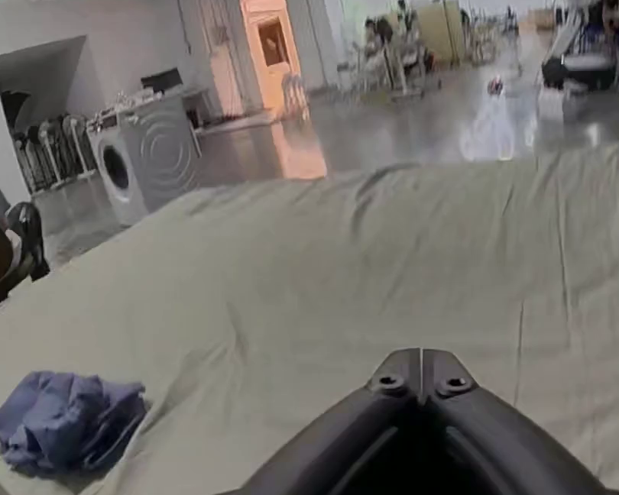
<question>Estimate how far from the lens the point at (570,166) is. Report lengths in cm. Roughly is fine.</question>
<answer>About 84 cm</answer>
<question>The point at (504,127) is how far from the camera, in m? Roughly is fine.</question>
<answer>About 2.99 m</answer>
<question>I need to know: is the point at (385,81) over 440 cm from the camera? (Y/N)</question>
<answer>Y</answer>
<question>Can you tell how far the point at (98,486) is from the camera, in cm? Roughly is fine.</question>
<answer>About 45 cm</answer>
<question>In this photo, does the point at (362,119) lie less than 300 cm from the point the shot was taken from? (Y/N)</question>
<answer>N</answer>
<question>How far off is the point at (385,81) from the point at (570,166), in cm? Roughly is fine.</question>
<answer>About 619 cm</answer>
